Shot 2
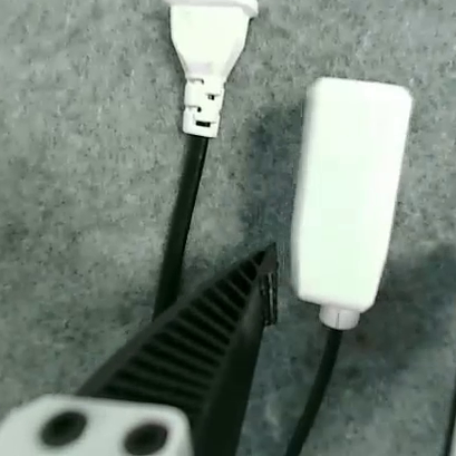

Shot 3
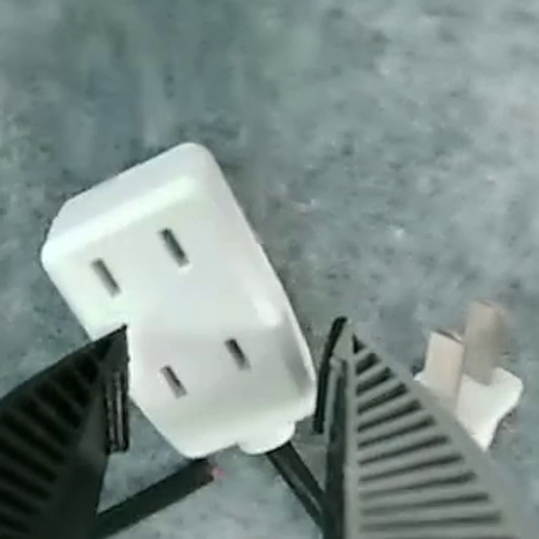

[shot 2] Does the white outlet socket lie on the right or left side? right
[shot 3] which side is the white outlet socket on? left
